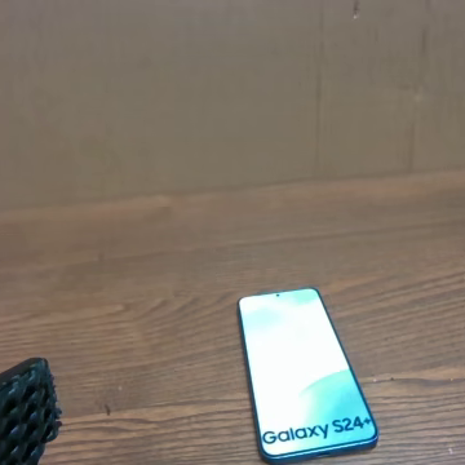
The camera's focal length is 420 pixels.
In the left-right direction, the phone located at (313, 413) is displaced from the claw by 3.7 cm to the right.
The remaining forward travel before the fingers are even with the phone located at (313, 413) is 12.4 cm.
